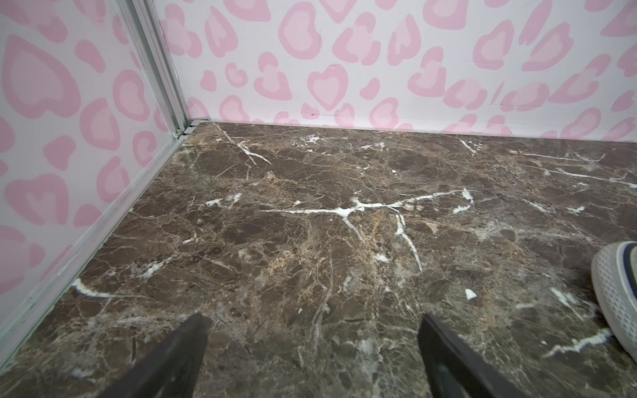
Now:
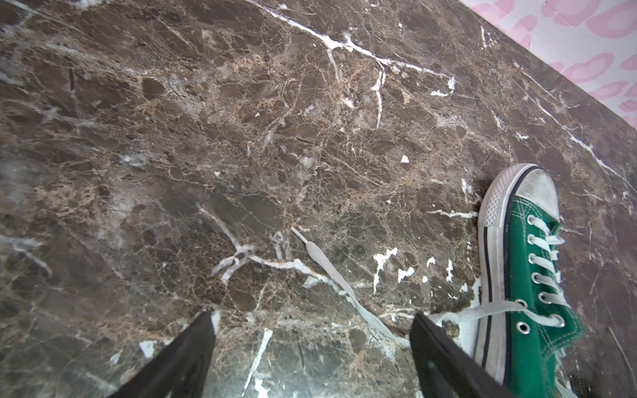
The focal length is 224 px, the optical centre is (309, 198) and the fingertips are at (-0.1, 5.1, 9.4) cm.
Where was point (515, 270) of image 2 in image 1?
out of view
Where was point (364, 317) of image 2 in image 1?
out of view
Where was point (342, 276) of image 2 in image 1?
out of view
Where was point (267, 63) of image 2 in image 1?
[297, 254]
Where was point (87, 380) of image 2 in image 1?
out of view
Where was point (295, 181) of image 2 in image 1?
[362, 380]
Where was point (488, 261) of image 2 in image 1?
out of view
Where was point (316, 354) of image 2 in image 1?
out of view
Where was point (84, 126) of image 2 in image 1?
out of view
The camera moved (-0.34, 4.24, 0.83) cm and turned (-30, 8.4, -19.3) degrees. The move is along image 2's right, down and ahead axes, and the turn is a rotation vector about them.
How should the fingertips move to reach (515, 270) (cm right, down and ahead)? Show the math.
In image 1: out of view, so can't triangulate
Depth: about 21.2 cm
Right of the camera: about 19.7 cm
Down from the camera: about 6.4 cm
Offset = (right, down, depth) - fingertips = (19.7, 6.4, 21.2) - (-0.1, 5.1, 9.4) = (19.8, 1.3, 11.8) cm
Between the fingers? no
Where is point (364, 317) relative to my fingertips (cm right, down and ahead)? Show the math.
In image 1: out of view, so can't triangulate
Depth: about 19.0 cm
Right of the camera: about 4.7 cm
Down from the camera: about 9.5 cm
Offset = (right, down, depth) - fingertips = (4.7, 9.5, 19.0) - (-0.1, 5.1, 9.4) = (4.8, 4.4, 9.6) cm
Between the fingers? no
